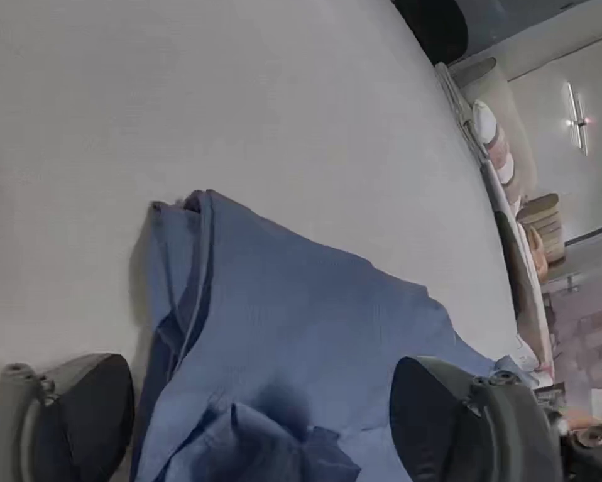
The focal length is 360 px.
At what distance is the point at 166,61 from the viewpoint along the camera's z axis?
0.477 feet

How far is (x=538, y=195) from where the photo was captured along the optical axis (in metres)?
4.069

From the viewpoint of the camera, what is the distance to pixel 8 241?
0.080m

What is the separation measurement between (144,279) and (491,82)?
132.81 inches

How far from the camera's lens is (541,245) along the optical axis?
444.8 cm

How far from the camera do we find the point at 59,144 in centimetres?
9.8

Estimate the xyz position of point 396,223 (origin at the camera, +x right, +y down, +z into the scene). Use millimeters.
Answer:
(84, -15, 310)

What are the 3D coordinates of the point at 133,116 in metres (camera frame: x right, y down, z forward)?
(-0.066, -0.049, 0.125)

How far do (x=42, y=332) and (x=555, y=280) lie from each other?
278.46 inches

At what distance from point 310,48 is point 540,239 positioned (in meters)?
5.452

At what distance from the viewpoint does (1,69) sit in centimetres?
8.2

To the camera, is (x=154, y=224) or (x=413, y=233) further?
(x=413, y=233)

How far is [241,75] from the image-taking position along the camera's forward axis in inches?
7.48

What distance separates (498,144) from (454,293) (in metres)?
3.007

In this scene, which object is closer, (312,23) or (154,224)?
(154,224)

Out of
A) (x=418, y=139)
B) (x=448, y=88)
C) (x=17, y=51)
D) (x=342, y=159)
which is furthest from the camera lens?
(x=448, y=88)

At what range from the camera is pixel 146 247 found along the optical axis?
4.62 inches

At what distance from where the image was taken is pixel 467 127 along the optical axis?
114.0 cm

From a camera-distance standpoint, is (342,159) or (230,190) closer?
(230,190)

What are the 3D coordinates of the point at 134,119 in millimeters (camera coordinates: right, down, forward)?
(-66, -48, 126)

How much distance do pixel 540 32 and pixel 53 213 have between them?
11.970 ft

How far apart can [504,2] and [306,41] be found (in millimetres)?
3114

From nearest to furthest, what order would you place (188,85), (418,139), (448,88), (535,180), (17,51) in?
(17,51), (188,85), (418,139), (448,88), (535,180)
